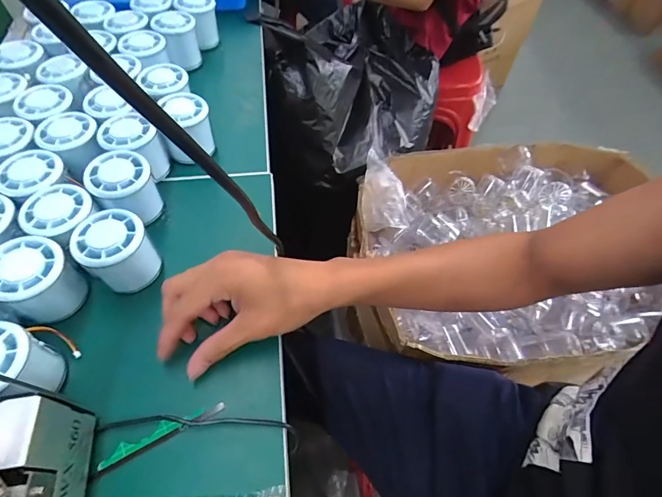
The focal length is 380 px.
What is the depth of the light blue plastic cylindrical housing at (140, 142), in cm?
40.8
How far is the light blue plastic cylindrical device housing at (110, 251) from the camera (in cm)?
33.8
